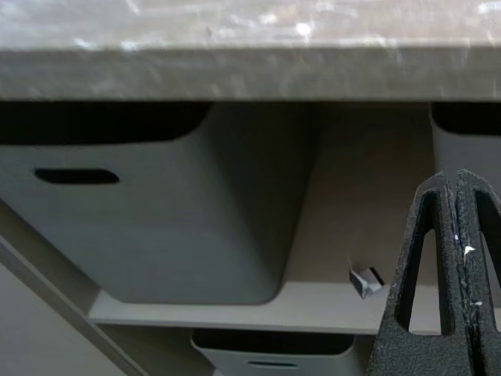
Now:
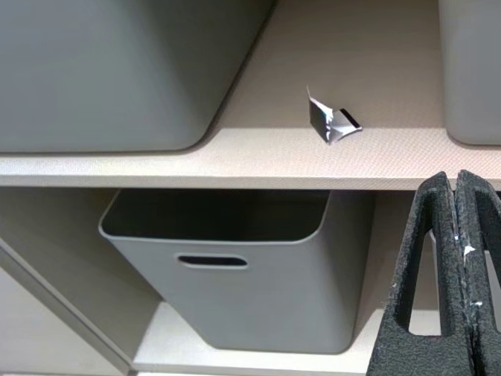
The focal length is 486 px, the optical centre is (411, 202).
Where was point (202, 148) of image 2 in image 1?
[273, 302]
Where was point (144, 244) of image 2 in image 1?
[224, 354]
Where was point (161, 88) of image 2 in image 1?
[255, 276]
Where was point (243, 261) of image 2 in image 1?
[295, 365]
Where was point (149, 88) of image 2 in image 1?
[247, 277]
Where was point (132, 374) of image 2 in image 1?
out of view
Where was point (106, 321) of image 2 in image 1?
out of view
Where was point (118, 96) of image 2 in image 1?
[226, 280]
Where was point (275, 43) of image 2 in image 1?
[318, 200]
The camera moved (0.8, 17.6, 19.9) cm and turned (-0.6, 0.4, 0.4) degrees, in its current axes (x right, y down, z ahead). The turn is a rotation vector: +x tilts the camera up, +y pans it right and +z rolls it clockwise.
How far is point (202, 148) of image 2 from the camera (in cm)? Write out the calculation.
In image 1: (273, 302)
Lens distortion: small
With the camera's turn undone = (273, 302) rotated by (0.6, -0.4, -0.4) degrees = (270, 298)
Parallax in y = 298 - 148 = 150 px
Pixels from centre = 298 - 202 = 96 px
Depth = (focal length · move down - pixels from centre · move ahead) / parallax = (486 · 17.6 - 96 · 19.9) / 150 = (8553.6 - 1910.4) / 150 = 6643.2 / 150 = 44.3 cm
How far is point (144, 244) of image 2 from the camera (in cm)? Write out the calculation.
In image 1: (224, 354)
Lens distortion: small
With the camera's turn undone = (224, 354) rotated by (0.6, -0.4, -0.4) degrees = (222, 350)
Parallax in y = 350 - 244 = 106 px
Pixels from centre = 350 - 202 = 148 px
Depth = (focal length · move down - pixels from centre · move ahead) / parallax = (486 · 17.6 - 148 · 19.9) / 106 = (8553.6 - 2945.2) / 106 = 5608.4 / 106 = 52.9 cm
